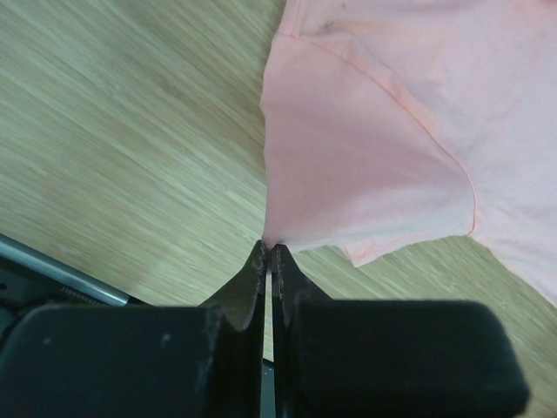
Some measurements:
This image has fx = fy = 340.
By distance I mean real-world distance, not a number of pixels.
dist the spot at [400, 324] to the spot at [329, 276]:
26.7 centimeters.
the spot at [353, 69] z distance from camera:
22.3 centimeters.
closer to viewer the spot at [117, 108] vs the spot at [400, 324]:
The spot at [400, 324].
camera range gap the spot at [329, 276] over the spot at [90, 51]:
10.1 centimeters.
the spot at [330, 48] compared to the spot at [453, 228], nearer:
The spot at [330, 48].
